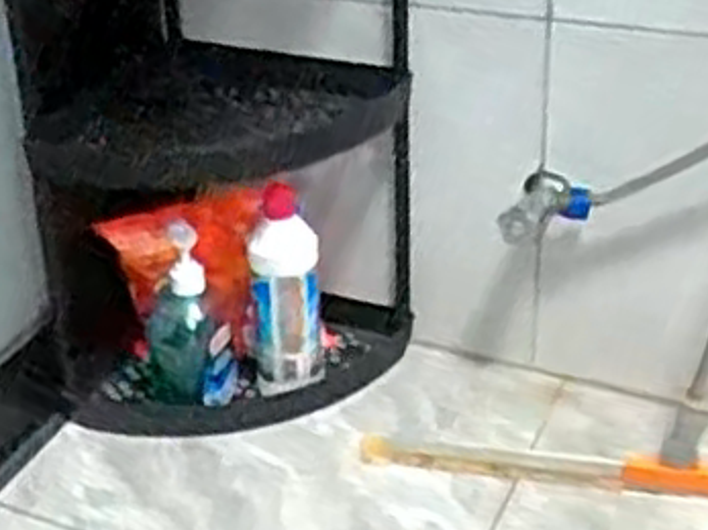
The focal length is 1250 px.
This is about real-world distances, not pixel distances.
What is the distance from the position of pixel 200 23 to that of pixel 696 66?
18.29 inches

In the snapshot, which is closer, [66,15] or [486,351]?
[66,15]

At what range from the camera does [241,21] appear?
118.5 cm

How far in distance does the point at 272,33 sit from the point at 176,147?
0.465ft

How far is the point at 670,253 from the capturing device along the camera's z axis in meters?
1.106

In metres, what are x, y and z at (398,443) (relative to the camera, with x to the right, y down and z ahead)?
(0.039, 0.159, 1.142)

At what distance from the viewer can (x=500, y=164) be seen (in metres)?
1.152

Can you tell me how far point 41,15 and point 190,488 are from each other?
1.492ft

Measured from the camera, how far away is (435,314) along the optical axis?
125.5 centimetres

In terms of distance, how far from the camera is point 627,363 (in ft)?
3.899

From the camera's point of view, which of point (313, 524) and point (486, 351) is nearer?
point (313, 524)

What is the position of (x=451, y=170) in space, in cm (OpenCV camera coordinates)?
(9.0, -8.8, 117.9)

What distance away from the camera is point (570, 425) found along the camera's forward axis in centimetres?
113.6

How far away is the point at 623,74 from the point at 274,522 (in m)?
0.470

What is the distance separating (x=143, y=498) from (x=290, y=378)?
0.589 ft

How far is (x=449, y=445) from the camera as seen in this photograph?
1131 millimetres

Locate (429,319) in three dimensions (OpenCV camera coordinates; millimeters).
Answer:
(73, 53, 1259)

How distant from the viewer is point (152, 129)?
3.817 ft

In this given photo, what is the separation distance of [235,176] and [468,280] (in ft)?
0.825

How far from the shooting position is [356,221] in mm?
1216
